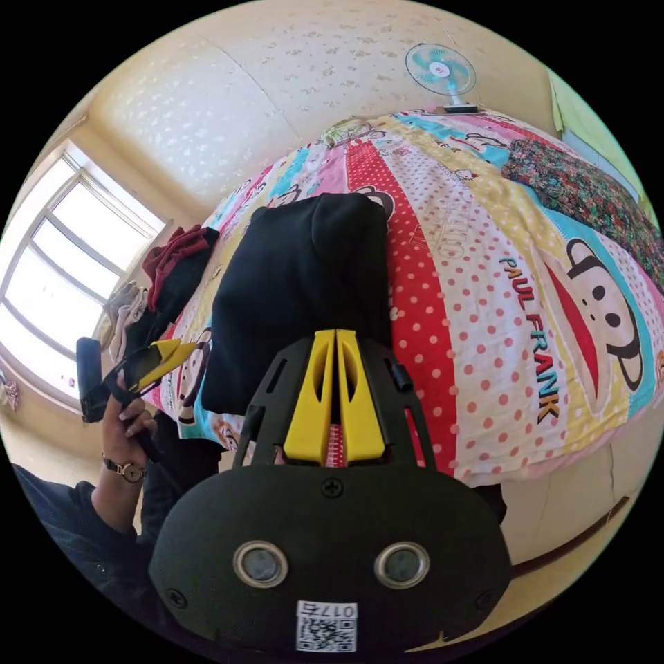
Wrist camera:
Between the spot at pixel [174, 459] and the spot at pixel [205, 229], how far is it, in m? Tell me briefly.
About 0.715 m.

Next, the distance between the spot at pixel [233, 434] and the spot at pixel [279, 503]. Give it in m. Tell me briefly.
About 0.221 m.

How much farther off is the spot at pixel [205, 229] than the spot at pixel [174, 459], in m? Answer in a sentence.
The spot at pixel [205, 229] is farther by 0.253 m.

How much farther into the scene does the spot at pixel [232, 196] lie than the spot at pixel [233, 434], in m? Tell me briefly.
Just about 0.871 m.

Please estimate how far the spot at pixel [452, 407] lies from the spot at pixel [364, 398]. Give it in m. Tell me briefly.
Around 0.090 m, point to point.

Is it the spot at pixel [452, 407] or the spot at pixel [364, 398] that's closer to the camera? Answer in a sentence.
The spot at pixel [364, 398] is nearer.

Estimate how far from the lens the spot at pixel [279, 503] is. Give it in m. Tell me briefly.
Approximately 0.039 m.

